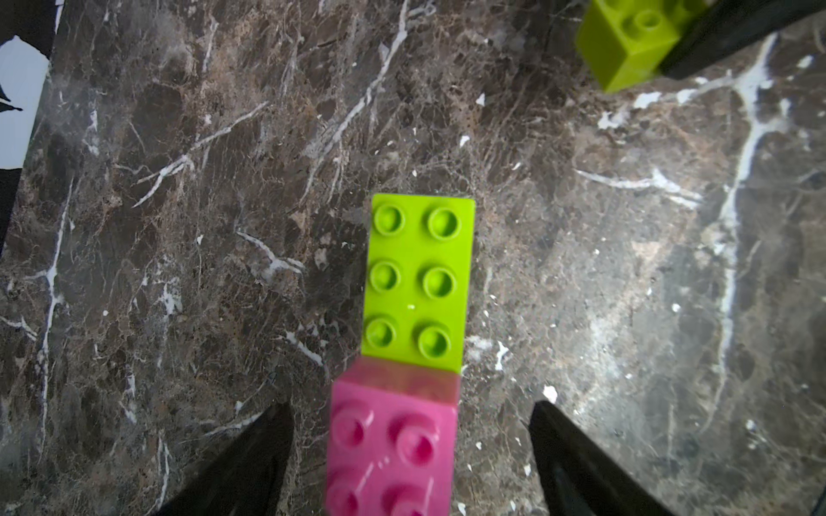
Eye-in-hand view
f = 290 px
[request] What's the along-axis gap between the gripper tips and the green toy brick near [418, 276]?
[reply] Around 1.1 centimetres
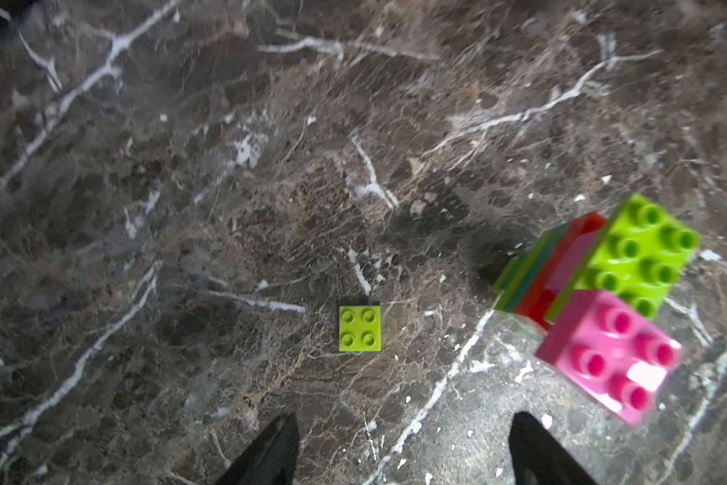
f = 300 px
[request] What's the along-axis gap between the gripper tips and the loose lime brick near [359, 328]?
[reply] Around 11.8 centimetres
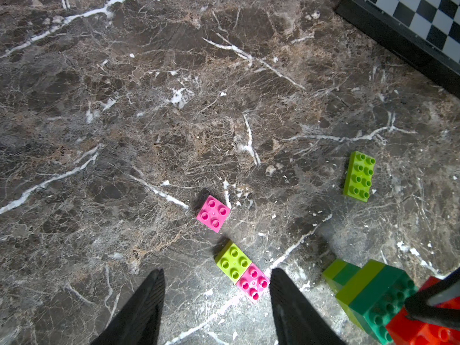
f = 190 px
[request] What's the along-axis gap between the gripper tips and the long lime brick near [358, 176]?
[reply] Around 18.1 centimetres
